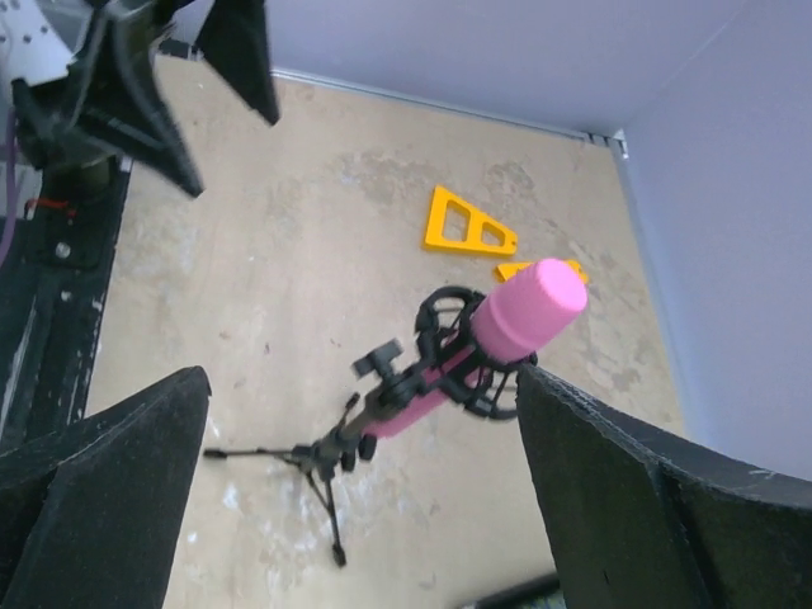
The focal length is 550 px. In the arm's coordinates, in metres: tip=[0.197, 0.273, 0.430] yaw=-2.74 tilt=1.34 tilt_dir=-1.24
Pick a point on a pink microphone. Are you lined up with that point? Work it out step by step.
Pink microphone: pixel (528, 310)
Spot straight below the gripper: (236, 558)
Gap right in the picture ≈ 0.121 m
Gap up in the picture ≈ 0.100 m
Picture right, in the arm's axes = (cos(yaw), sin(yaw)) = (cos(-2.74), sin(-2.74)) = (-0.920, -0.391)
Picture up, in the arm's axes = (-sin(yaw), cos(yaw)) = (0.391, -0.920)
Move = gap right · picture right + gap up · picture up = 0.121 · (-0.920, -0.391) + 0.100 · (0.391, -0.920) = (-0.072, -0.139) m
New position = tip + move = (0.197, 0.273) + (-0.072, -0.139) = (0.125, 0.134) m
Length of the move = √((-0.072)² + (-0.139)²) = 0.157 m
Lined up (within 0.02 m)? 0.157 ≥ 0.02, so no
